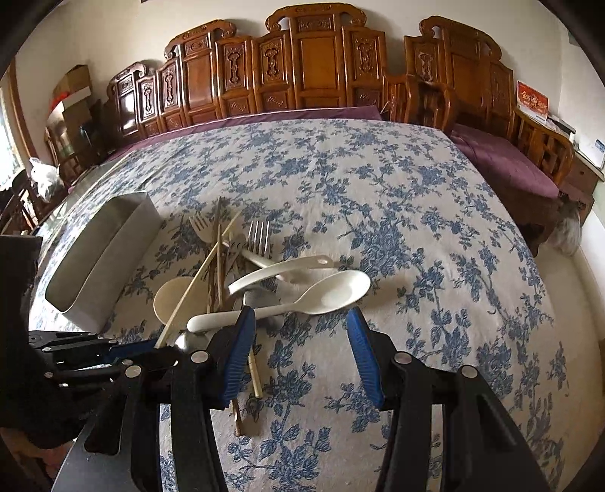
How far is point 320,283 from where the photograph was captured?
207 millimetres

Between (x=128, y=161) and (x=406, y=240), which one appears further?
(x=128, y=161)

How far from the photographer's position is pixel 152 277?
23.8 centimetres

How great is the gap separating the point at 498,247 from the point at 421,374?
26.2 centimetres

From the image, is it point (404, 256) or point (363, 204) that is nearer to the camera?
point (404, 256)

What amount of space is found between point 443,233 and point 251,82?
4.149ft

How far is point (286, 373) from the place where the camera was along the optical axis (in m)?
0.162

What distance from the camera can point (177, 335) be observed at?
16.5 cm

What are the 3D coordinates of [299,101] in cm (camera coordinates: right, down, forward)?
(-0.9, -80.6, 103.2)

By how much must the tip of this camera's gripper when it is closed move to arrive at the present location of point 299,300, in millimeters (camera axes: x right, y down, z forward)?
(-3, 2, 71)

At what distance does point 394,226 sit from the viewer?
25.4 cm

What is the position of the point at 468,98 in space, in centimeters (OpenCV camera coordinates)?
(89.3, -83.6, 78.6)

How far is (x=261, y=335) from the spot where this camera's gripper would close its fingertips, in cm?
7.2

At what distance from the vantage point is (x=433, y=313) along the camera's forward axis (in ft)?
0.586

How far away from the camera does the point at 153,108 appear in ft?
3.682

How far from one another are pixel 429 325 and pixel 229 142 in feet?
1.761

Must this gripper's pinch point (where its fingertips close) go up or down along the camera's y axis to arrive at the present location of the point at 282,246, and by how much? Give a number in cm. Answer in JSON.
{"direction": "up", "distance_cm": 4.6}

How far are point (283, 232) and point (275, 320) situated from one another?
108mm

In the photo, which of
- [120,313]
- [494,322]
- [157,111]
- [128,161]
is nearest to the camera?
[494,322]

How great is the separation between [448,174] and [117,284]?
523 millimetres

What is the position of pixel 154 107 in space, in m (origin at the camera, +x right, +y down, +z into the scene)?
(-1.009, -1.015, 1.121)

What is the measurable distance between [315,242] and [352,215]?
6.3 centimetres

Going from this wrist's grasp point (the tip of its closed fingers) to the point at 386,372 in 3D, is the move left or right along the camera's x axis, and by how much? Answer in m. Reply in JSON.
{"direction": "right", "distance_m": 0.029}

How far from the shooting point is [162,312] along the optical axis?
176 millimetres

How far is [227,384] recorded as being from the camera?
68 millimetres

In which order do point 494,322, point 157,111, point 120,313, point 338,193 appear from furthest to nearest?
1. point 157,111
2. point 338,193
3. point 120,313
4. point 494,322

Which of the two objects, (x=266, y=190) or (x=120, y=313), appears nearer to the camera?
(x=120, y=313)
